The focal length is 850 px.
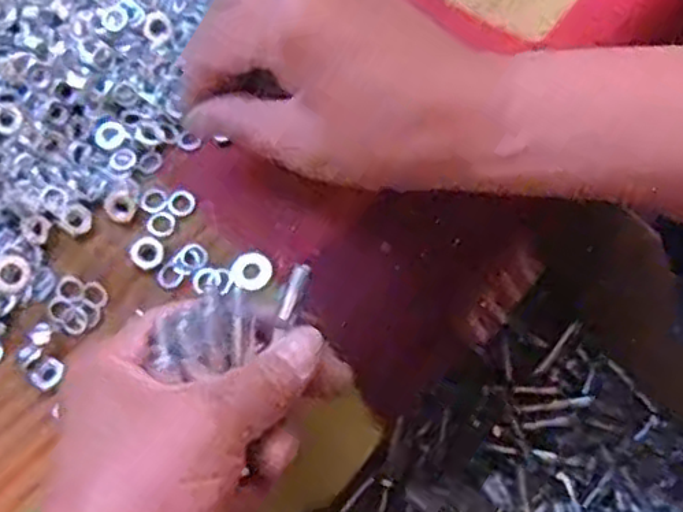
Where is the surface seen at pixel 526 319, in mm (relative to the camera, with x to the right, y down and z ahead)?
(135, 46, 618)

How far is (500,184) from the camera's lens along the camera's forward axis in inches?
12.23

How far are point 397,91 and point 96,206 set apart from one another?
15.4cm

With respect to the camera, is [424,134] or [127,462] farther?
[424,134]

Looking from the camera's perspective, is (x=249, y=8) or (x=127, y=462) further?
(x=249, y=8)

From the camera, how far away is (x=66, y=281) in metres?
0.371

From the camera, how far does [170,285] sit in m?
0.363

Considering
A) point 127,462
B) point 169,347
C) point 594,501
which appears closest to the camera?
point 127,462

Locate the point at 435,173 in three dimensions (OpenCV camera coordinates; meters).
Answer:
(0.035, -0.030, 0.311)

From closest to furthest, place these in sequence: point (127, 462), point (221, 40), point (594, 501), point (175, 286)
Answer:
point (127, 462) → point (221, 40) → point (175, 286) → point (594, 501)

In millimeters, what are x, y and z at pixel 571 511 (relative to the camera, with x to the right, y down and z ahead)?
(148, 164, 545)

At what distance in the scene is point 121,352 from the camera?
287 mm

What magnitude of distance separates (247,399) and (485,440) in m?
0.349

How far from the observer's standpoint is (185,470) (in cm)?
25.1

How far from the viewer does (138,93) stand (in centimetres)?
39.4

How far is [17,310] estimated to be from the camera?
14.53 inches

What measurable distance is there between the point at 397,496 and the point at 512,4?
0.336 meters

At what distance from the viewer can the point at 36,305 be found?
36.9cm

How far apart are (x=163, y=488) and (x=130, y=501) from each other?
0.40 inches

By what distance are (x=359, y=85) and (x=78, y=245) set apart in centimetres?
15.4

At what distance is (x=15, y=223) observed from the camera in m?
0.376

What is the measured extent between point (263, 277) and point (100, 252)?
0.243ft

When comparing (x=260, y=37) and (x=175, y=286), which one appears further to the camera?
(x=175, y=286)
